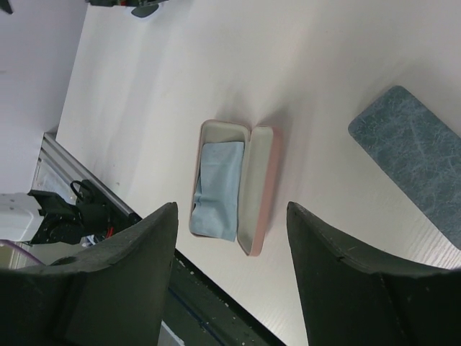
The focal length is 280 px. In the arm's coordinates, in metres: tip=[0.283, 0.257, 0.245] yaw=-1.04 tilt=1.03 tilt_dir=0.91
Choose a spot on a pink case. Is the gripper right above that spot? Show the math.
Pink case: at (263, 140)
Going straight down, the gripper lands at: (333, 193)
Offset right in the image ≈ -0.075 m
Offset up in the image ≈ 0.066 m
Image right, in the arm's axes = (cos(yaw), sin(yaw)) = (cos(-1.04), sin(-1.04)) = (0.506, -0.862)
Image up, in the arm's axes = (-sin(yaw), cos(yaw)) = (0.862, 0.506)
Move = offset right × image right + offset up × image up = -0.075 × (0.506, -0.862) + 0.066 × (0.862, 0.506) = (0.019, 0.098) m
New position = tip + move = (0.283, 0.257) + (0.019, 0.098) = (0.302, 0.355) m
Distance to move = √(0.019² + 0.098²) = 0.100 m
Lined up (within 0.02 m)? 0.100 ≥ 0.02, so no
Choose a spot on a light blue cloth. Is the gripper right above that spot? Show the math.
Light blue cloth: at (213, 219)
Going straight down, the gripper lands at: (333, 193)
Offset right in the image ≈ -0.154 m
Offset up in the image ≈ -0.036 m
Image right, in the arm's axes = (cos(yaw), sin(yaw)) = (cos(-1.04), sin(-1.04)) = (0.506, -0.862)
Image up, in the arm's axes = (-sin(yaw), cos(yaw)) = (0.862, 0.506)
Move = offset right × image right + offset up × image up = -0.154 × (0.506, -0.862) + (-0.036) × (0.862, 0.506) = (-0.109, 0.115) m
New position = tip + move = (0.283, 0.257) + (-0.109, 0.115) = (0.174, 0.372) m
Distance to move = √((-0.109)² + 0.115²) = 0.158 m
Lined up (within 0.02 m)? 0.158 ≥ 0.02, so no
